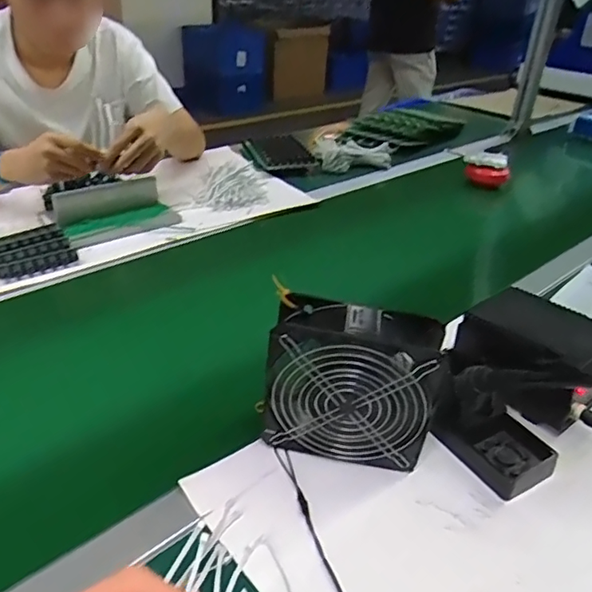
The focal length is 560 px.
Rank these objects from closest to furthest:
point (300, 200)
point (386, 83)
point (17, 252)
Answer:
point (17, 252)
point (300, 200)
point (386, 83)

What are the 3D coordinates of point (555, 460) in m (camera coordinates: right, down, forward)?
(0.243, 0.154, 0.520)

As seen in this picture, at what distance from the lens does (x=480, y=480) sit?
0.52 meters

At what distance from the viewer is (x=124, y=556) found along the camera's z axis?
1.779ft

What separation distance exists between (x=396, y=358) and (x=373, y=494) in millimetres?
136

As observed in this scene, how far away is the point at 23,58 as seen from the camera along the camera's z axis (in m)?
1.04

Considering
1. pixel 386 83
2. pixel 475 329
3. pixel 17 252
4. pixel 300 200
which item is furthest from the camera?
pixel 386 83

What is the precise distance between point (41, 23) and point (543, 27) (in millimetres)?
1104

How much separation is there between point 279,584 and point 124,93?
1.01 meters

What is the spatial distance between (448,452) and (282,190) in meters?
0.66

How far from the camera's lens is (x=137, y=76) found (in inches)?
44.91

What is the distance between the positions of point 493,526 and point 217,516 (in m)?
0.24

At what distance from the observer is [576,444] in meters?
0.56

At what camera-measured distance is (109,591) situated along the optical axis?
22.0 centimetres

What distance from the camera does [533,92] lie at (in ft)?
4.42

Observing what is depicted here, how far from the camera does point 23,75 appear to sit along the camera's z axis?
3.487ft

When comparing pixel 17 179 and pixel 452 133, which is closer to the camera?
pixel 17 179

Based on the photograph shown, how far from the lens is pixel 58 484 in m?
1.04

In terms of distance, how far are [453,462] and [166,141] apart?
0.85 meters

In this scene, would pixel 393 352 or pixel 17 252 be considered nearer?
pixel 393 352

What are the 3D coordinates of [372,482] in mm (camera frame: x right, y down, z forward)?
(71, 172, 514)

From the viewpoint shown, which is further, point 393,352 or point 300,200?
point 300,200

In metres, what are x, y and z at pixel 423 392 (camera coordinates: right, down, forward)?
(0.107, 0.081, 0.467)
